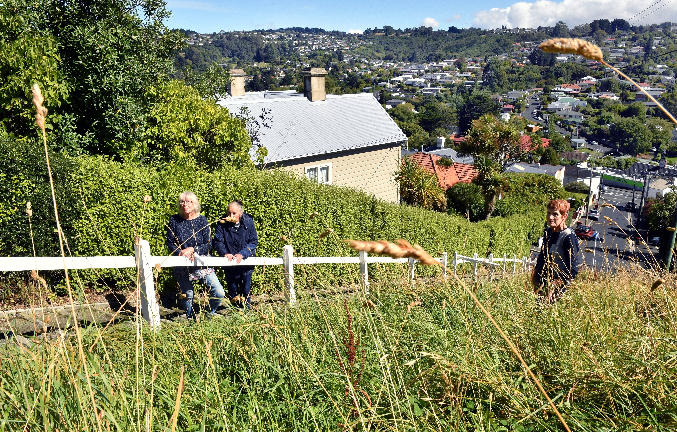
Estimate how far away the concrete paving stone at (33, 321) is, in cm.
459.0
